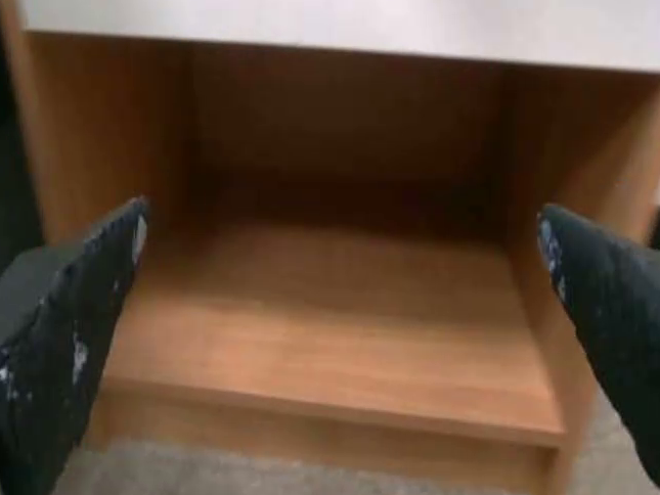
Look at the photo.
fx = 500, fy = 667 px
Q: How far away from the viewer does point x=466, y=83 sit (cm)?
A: 59.2 centimetres
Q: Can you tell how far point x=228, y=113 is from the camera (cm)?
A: 63.3 centimetres
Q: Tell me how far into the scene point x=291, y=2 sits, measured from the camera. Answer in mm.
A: 263 millimetres
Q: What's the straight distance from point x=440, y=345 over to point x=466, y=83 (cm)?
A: 25.4 centimetres
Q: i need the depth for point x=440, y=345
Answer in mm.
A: 465 millimetres
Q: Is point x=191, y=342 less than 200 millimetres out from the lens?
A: no
